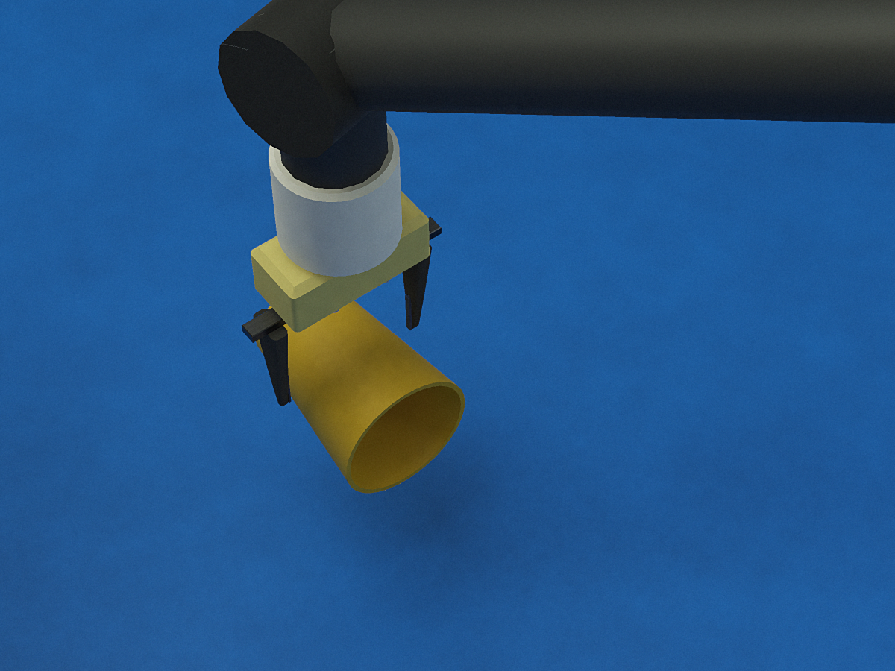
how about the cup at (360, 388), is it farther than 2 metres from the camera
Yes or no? no
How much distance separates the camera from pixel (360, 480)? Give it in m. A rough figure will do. approximately 1.3 metres
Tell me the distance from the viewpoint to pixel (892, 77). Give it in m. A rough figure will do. approximately 0.9 metres
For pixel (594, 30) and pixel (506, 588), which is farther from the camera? pixel (506, 588)
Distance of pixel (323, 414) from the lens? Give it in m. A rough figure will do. approximately 1.3 metres
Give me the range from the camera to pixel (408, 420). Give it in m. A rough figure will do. approximately 1.3 metres
